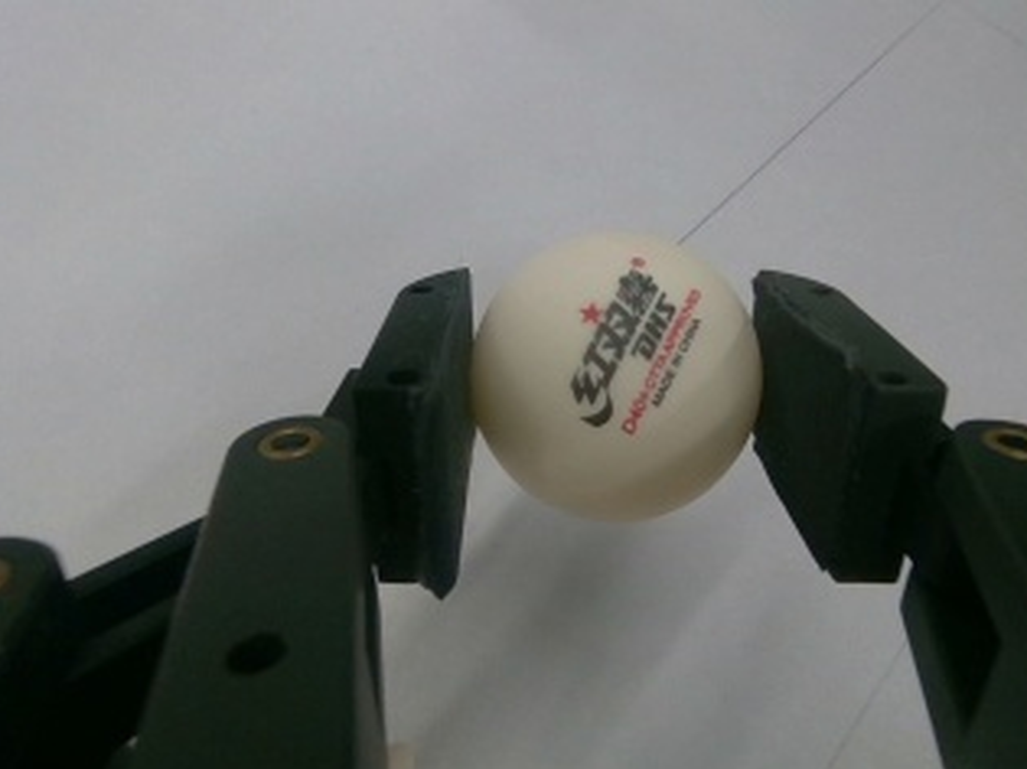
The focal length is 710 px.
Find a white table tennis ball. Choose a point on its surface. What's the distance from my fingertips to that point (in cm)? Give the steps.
Where the fingertips would meet: at (597, 359), depth ≈ 10.8 cm
White table tennis ball: at (617, 347), depth ≈ 9.7 cm
Ahead = object depth - fingertip depth = 9.7 - 10.8 = -1.1 cm
Right of the fingertips ≈ 0.2 cm
Down from the fingertips ≈ -0.1 cm
Straight-line distance = √(ahead² + right² + down²) = √((-1.1)² + 0.2² + (-0.1)²) = 1.1 cm
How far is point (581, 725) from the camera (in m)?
0.12
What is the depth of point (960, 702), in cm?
7.0
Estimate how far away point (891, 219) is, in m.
0.19
